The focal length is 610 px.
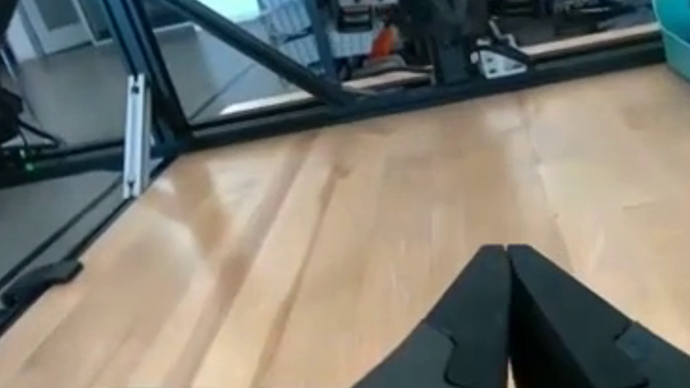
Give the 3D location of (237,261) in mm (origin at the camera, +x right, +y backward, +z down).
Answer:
(-81, -495, 52)

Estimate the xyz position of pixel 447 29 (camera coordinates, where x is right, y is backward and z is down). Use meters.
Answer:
(0.080, -0.460, -0.129)

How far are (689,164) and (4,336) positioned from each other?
525 mm

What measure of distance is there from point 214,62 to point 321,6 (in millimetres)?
1091

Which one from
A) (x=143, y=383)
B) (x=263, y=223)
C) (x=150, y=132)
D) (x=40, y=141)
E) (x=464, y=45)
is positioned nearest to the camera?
(x=143, y=383)

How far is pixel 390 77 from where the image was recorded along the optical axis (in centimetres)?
80.2

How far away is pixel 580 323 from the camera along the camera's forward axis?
7.0cm

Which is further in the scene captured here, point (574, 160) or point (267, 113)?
point (267, 113)

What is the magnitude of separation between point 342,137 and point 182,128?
0.210m

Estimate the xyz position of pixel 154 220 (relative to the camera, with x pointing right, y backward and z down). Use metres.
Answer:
(-0.177, -0.615, 0.024)

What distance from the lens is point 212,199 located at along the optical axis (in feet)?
2.051

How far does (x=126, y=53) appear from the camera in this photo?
28.42 inches

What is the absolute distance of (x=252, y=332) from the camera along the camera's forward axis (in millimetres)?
404

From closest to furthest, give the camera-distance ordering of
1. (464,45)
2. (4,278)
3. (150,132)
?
(4,278)
(464,45)
(150,132)

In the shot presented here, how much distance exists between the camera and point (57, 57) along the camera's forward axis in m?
4.126

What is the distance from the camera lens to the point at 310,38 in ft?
9.032

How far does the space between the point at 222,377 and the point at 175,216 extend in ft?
0.878

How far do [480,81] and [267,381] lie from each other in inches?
17.54

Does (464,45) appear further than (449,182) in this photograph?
Yes

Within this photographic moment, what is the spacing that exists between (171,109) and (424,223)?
1.365 feet

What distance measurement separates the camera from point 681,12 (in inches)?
23.58

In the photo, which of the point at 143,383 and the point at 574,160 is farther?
the point at 574,160

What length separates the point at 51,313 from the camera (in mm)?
501
